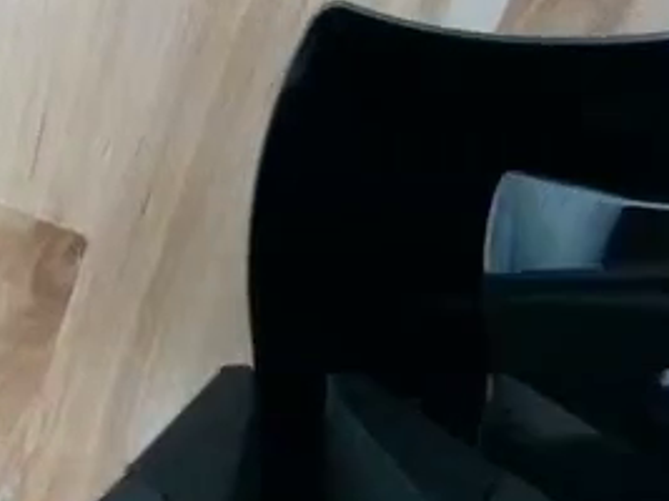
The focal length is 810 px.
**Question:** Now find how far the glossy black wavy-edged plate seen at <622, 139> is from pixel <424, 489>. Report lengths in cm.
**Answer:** roughly 6.5cm

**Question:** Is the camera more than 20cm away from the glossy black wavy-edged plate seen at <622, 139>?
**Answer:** no

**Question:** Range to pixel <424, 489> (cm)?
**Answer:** roughly 7.2cm

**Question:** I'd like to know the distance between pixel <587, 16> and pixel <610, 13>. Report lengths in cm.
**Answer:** roughly 0.3cm

